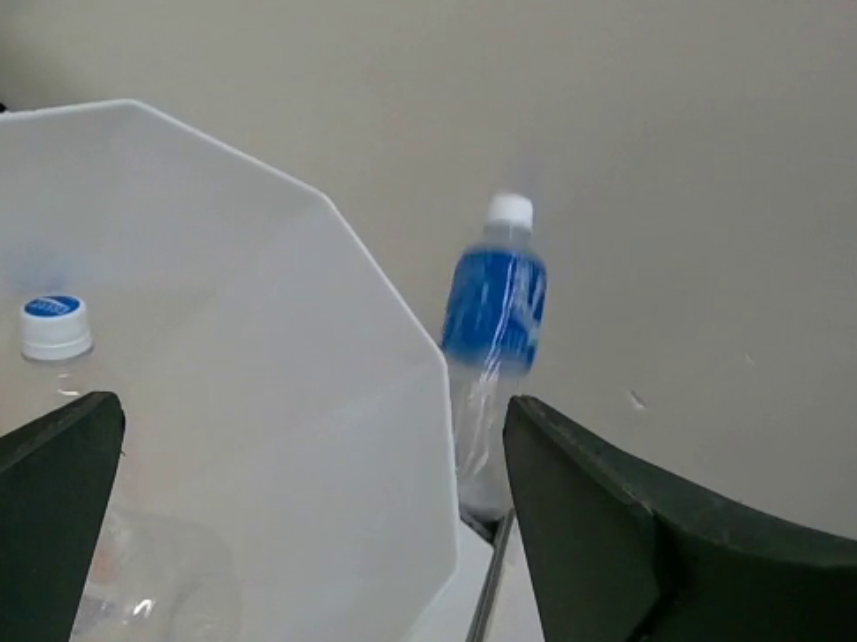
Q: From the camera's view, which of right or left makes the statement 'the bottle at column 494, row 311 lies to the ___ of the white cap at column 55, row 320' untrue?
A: Left.
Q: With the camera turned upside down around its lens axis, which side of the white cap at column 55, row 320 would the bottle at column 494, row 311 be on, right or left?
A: Left.
